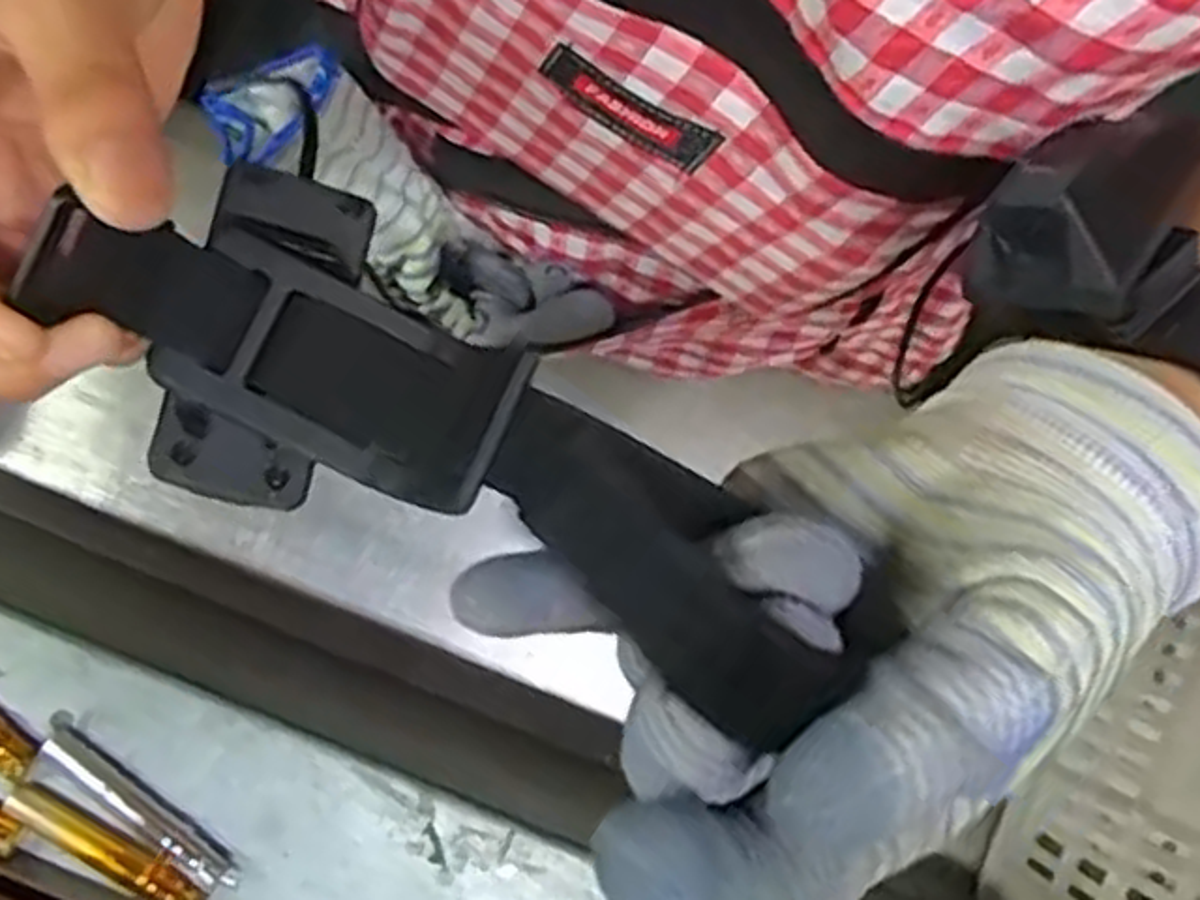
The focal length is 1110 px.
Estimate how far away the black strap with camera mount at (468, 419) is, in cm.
20.1
